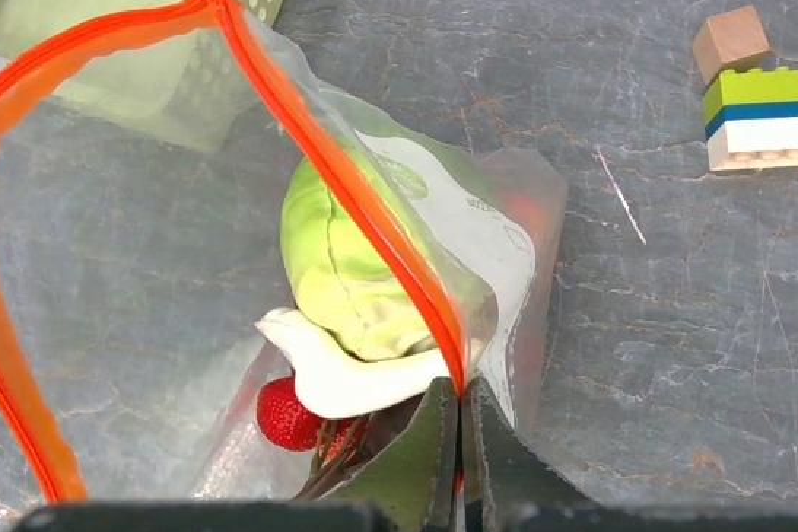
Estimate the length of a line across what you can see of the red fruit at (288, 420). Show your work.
Real size: about 3.8 cm
Edges: (263, 386), (309, 450)
Apparent size = sqrt((309 - 263)^2 + (450 - 386)^2) = 79 px
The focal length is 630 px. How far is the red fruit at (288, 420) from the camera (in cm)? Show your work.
Depth = focal length * real size / apparent size = 630 * 3.8 / 79 = 30.3 cm
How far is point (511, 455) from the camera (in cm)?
9.7
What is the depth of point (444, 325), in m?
0.129
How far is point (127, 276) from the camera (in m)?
0.391
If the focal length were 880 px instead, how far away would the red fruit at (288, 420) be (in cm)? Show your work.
Depth = focal length * real size / apparent size = 880 * 3.8 / 79 = 42.3 cm
